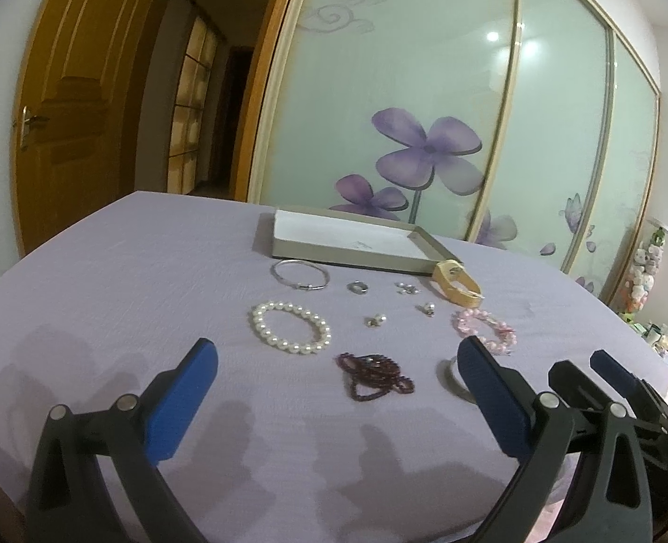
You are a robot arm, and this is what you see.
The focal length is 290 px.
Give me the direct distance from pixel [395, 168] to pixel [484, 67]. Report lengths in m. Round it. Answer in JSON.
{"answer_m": 0.54}
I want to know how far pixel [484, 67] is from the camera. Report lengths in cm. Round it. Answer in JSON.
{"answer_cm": 75}
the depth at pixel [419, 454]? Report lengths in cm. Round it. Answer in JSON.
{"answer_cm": 16}
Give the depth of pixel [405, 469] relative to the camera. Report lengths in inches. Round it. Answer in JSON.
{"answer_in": 6}
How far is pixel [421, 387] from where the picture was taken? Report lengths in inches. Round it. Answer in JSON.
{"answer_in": 9}
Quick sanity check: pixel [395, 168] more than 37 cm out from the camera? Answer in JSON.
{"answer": true}
